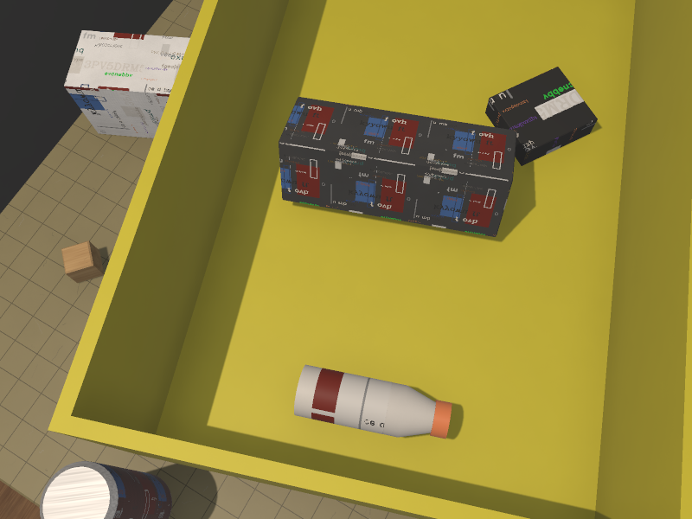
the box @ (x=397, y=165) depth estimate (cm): 58
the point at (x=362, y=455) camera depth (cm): 57
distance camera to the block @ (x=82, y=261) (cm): 62
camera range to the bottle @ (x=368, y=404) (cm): 55
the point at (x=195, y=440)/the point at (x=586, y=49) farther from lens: point at (x=586, y=49)
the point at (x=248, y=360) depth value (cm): 61
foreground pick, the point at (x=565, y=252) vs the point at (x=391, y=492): point at (x=391, y=492)
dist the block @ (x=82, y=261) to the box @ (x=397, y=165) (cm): 30
